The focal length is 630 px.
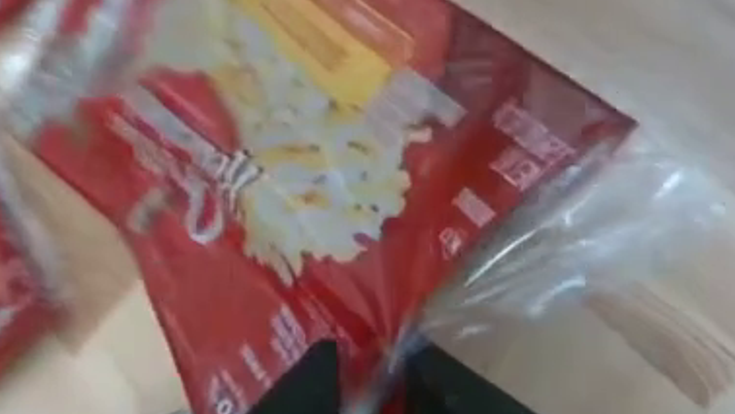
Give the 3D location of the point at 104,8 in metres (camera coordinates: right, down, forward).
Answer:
(-0.098, -0.073, 0.231)

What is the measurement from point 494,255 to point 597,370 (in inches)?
1.48

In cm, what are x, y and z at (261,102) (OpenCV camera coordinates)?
(-3.3, -3.2, 19.5)

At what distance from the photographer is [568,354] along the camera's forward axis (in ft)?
0.53

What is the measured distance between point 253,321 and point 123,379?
71mm

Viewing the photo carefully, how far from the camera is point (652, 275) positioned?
0.16m

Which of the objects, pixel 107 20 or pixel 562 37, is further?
pixel 107 20

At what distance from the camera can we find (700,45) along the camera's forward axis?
0.547 ft

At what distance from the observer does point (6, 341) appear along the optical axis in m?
0.21

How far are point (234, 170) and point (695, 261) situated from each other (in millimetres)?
126

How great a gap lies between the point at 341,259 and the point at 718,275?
0.09m

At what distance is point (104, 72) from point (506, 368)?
0.558ft

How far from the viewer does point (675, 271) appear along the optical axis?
15.8cm

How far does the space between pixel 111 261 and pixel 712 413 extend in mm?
190

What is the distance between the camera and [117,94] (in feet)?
0.72

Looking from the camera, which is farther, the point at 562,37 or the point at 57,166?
the point at 57,166

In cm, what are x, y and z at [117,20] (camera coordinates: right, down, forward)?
(-9.1, -6.8, 22.7)

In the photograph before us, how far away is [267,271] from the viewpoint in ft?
0.58

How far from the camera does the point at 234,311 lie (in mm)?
178

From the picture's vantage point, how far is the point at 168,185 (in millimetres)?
202
